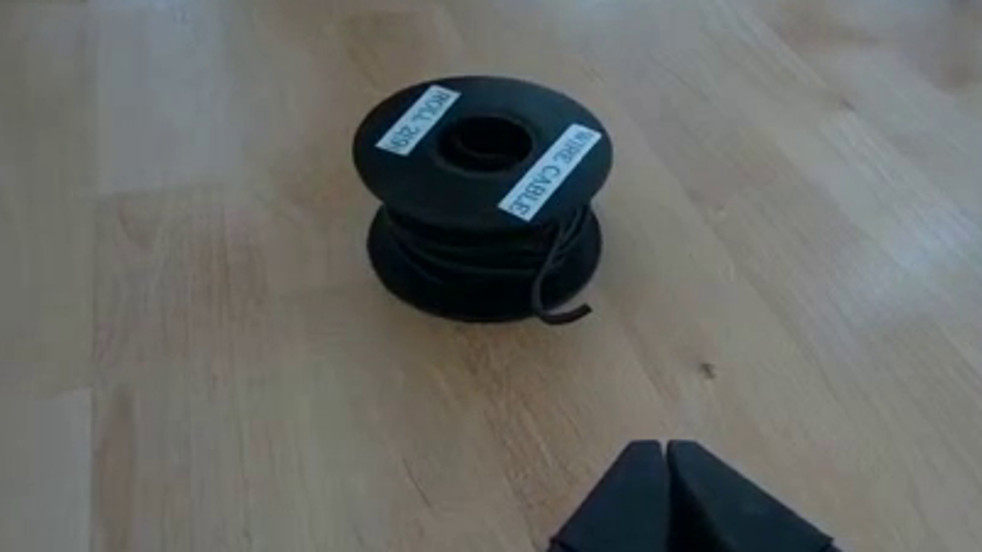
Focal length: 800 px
**Question:** Toward the white label seen at 541,184, how far does the small black spool seen at 480,150 need to go in each camera direction: left/right, up/down, forward/back? I need it in m.
**Answer:** right 0.017, down 0.012, back 0.014

**Question:** From this view, does the small black spool appear wider than 0.02 meters?
**Answer:** yes

